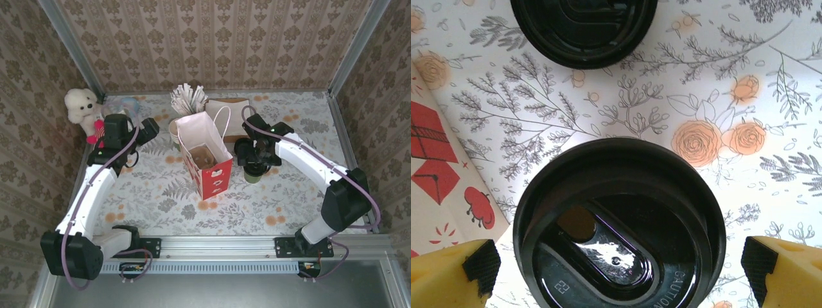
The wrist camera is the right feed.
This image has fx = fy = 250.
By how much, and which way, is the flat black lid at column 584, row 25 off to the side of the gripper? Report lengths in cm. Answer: left: 2.3 cm
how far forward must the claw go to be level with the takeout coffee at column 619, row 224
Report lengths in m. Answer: 0.013 m
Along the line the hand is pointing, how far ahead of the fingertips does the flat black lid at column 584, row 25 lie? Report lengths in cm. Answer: 12.3 cm
